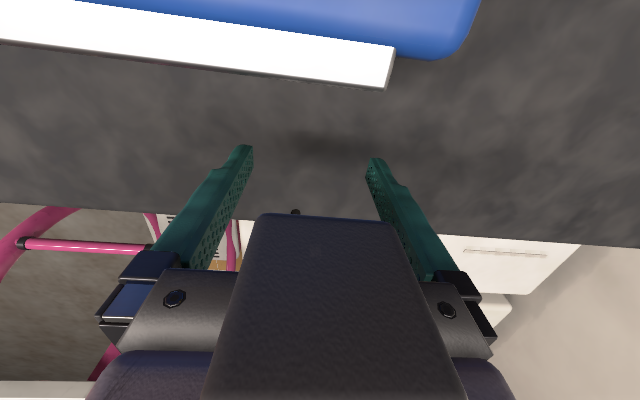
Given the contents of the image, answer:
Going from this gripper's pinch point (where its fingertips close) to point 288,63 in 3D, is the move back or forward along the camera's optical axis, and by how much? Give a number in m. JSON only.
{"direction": "back", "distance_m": 0.064}

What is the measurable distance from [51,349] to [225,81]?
12.268 feet

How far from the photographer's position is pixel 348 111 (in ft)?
0.713

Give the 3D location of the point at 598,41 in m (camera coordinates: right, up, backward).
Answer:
(0.228, 0.130, -0.191)

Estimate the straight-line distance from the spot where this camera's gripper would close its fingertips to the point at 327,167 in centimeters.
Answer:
8.5

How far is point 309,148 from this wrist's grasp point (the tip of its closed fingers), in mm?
75

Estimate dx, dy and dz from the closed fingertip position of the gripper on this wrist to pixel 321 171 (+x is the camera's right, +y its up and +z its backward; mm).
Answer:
(8, 4, -86)

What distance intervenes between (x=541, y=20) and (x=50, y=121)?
428 mm

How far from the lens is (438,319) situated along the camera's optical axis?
58mm

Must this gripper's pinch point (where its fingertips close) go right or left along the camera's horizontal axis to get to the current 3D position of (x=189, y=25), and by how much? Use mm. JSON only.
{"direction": "left", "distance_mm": 47}

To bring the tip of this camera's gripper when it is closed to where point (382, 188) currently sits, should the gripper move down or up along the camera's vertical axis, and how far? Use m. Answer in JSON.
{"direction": "down", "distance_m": 0.020}

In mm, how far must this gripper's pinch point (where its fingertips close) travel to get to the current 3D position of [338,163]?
86

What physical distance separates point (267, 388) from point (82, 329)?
127.95 inches

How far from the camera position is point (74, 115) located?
0.699ft

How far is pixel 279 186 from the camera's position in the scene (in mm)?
262

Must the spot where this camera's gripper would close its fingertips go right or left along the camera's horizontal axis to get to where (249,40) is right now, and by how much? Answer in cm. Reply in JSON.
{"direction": "left", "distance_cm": 2.3}

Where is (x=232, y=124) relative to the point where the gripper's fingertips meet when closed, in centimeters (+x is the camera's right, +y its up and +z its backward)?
(-7.7, 4.5, -5.5)

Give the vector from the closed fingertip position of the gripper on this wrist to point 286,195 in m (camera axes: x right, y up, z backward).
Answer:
(-0.033, -0.022, -0.103)

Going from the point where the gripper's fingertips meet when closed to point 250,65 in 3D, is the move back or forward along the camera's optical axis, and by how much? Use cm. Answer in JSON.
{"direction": "back", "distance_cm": 6.4}

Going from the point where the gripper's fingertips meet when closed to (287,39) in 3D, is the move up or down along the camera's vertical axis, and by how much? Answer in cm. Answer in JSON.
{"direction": "up", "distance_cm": 4.0}
